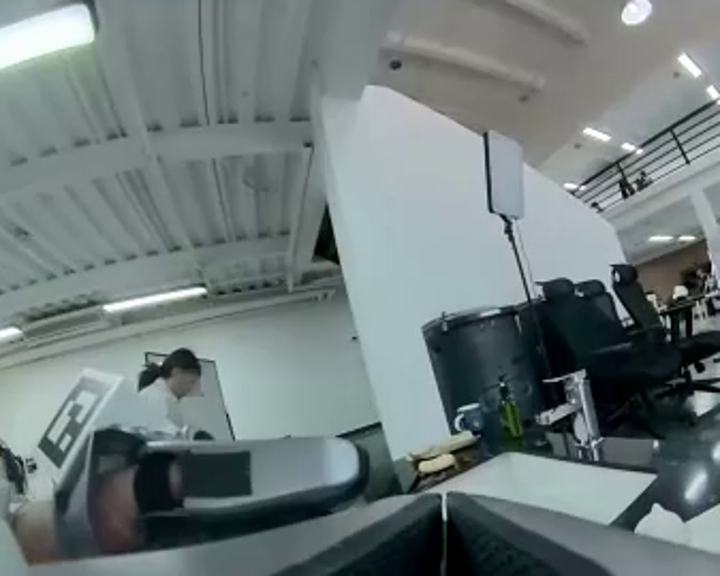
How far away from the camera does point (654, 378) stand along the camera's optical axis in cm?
111.8

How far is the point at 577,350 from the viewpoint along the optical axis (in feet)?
5.092

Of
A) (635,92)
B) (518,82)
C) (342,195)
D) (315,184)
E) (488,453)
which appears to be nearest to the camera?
(488,453)

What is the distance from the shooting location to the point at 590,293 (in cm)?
240.6

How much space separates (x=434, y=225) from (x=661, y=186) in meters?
4.777

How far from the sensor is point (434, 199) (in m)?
2.598

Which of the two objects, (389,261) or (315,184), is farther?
(315,184)

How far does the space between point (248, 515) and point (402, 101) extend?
375.0 cm

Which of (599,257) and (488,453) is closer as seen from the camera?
(488,453)

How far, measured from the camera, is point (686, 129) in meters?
3.385

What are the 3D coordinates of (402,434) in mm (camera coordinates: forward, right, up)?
(1347, 173, -655)

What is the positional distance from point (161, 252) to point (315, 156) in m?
2.172

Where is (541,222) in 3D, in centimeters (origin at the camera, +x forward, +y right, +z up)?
(302.7, 186.1, 73.9)

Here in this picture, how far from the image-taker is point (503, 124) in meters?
6.562

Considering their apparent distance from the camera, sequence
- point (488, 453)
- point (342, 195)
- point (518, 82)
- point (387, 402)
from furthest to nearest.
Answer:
point (518, 82)
point (342, 195)
point (387, 402)
point (488, 453)

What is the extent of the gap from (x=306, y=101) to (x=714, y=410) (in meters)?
3.297

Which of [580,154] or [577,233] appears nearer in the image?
[577,233]

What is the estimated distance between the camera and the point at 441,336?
5.682ft

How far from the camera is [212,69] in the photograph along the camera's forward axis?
166.3 cm

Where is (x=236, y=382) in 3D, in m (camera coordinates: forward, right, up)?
(4.211, -1.683, -1.215)

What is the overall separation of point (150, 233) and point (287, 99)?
6.374 feet

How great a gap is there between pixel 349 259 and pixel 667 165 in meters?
6.219

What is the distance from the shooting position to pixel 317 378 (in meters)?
4.493
